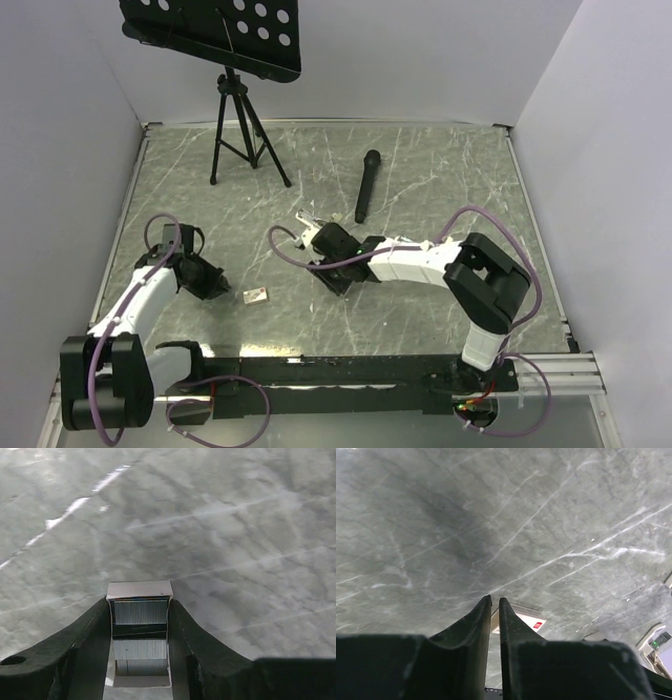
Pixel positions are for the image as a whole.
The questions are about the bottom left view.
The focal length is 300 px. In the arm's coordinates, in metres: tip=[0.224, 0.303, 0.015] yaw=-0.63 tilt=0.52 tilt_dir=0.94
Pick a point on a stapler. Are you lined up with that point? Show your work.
Stapler: at (140, 613)
Going straight down, the gripper lands at: (138, 607)
Gap right in the picture ~ 0.001 m
Gap up in the picture ~ 0.000 m
Picture right, in the arm's axes = (cos(yaw), sin(yaw)) = (cos(-0.63), sin(-0.63)) = (0.808, -0.589)
Picture up, in the arm's axes = (-sin(yaw), cos(yaw)) = (0.589, 0.808)
Move = gap right * picture right + gap up * picture up = 0.001 * (0.808, -0.589) + 0.000 * (0.589, 0.808) = (0.001, -0.001) m
New position = tip + move = (0.224, 0.303) + (0.001, -0.001) = (0.225, 0.302) m
Length of the move = sqrt(0.001**2 + (-0.001)**2) = 0.001 m
Lined up (within 0.02 m)? 0.001 < 0.02, so yes
